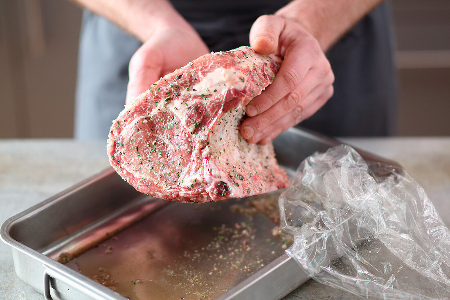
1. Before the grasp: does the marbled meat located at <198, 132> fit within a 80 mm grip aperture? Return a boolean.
false
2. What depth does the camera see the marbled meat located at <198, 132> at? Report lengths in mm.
664 mm
